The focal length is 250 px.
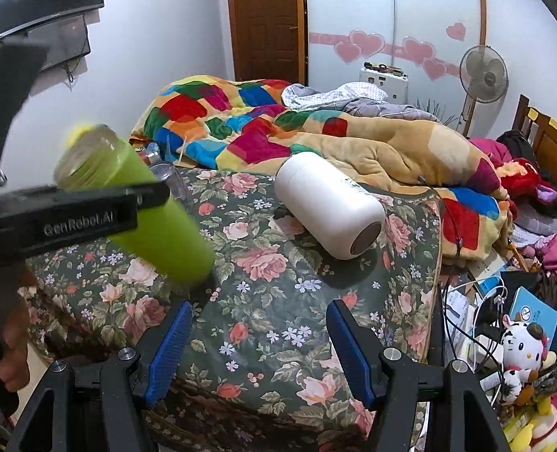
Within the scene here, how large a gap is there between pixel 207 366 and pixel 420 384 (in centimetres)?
21.0

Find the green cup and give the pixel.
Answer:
[151, 213]

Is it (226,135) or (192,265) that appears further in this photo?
(226,135)

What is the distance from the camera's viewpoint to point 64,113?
2.933 ft

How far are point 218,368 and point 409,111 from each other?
85.3 centimetres

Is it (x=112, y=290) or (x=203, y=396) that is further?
(x=112, y=290)

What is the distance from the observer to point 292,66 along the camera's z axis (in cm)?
234.1

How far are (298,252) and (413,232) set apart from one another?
0.219 metres

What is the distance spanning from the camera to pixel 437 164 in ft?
1.769

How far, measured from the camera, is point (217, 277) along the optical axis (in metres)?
0.287

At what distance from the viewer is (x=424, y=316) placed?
30.9 centimetres

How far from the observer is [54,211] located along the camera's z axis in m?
0.065

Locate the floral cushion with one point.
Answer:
(284, 298)

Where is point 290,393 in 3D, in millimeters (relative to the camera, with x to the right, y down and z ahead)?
(14, 155, 194)

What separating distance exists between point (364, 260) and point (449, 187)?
0.476 metres

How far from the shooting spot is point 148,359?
67mm

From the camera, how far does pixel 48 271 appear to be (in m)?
0.289

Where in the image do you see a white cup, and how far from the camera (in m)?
[331, 205], 0.260 m

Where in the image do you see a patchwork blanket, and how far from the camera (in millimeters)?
[304, 137], 722 millimeters

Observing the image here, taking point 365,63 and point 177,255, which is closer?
point 177,255

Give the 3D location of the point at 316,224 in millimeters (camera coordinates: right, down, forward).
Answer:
(43, -2, 278)
